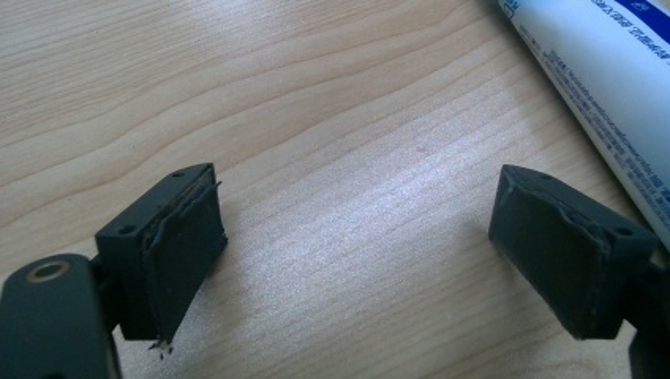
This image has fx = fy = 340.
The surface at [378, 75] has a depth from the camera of 13.0 cm.
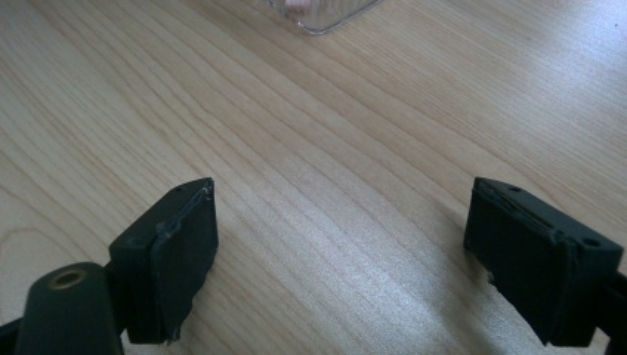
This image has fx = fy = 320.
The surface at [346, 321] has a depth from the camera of 9.2 cm.
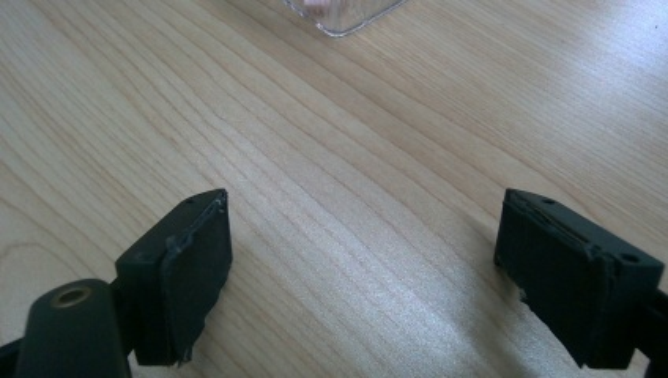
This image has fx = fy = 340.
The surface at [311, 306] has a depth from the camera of 9.6 cm.
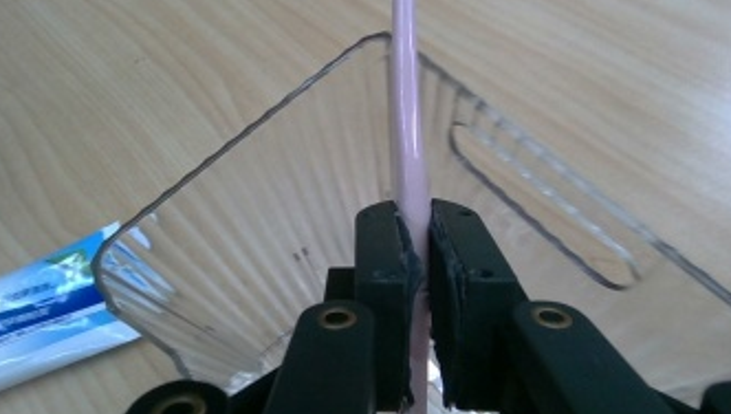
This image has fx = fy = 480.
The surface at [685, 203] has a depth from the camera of 21.5 cm.
